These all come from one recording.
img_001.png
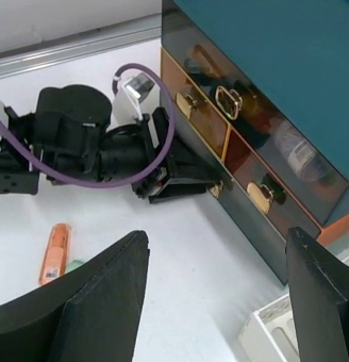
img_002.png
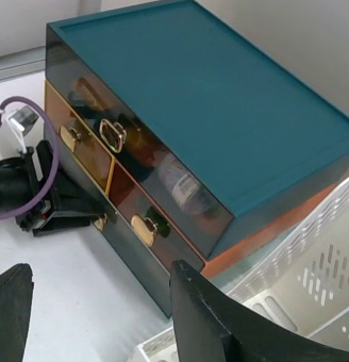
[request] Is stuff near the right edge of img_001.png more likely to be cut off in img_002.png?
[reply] No.
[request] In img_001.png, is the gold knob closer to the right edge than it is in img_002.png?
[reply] Yes.
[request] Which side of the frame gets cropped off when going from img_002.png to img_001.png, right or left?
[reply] Right.
